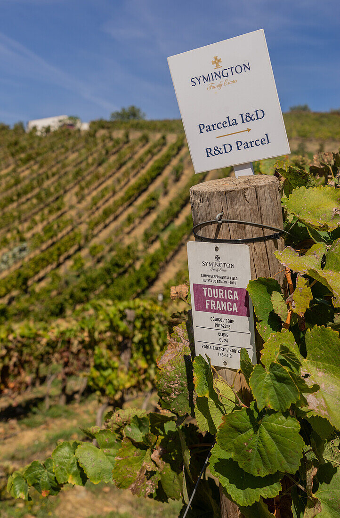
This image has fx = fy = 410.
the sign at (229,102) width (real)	16 centimeters
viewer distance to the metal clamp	55 centimeters
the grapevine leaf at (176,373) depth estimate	63 centimeters
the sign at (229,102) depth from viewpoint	56 centimeters
